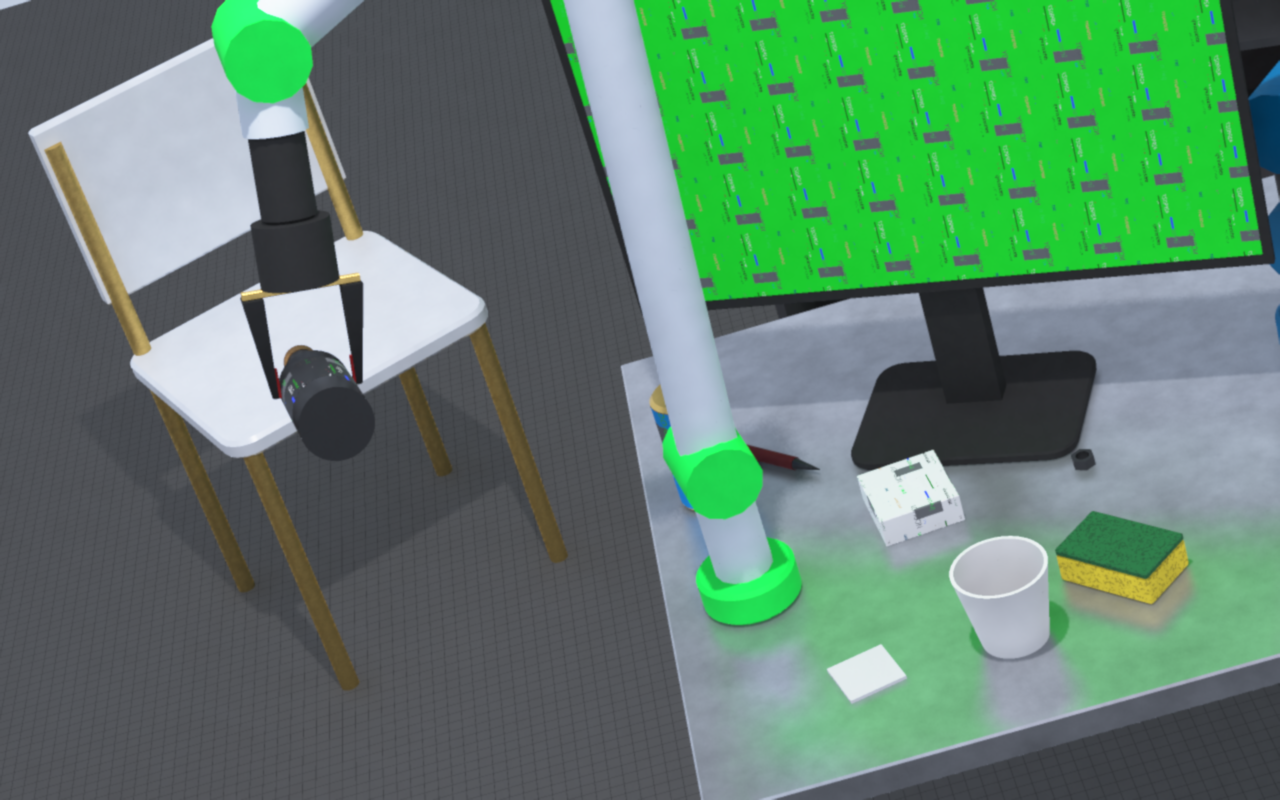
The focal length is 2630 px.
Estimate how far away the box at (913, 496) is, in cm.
241.3
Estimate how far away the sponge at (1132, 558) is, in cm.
225.7
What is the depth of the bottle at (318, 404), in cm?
206.1
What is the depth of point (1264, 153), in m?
2.343
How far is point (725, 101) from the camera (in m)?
2.398
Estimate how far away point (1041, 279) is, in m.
2.416
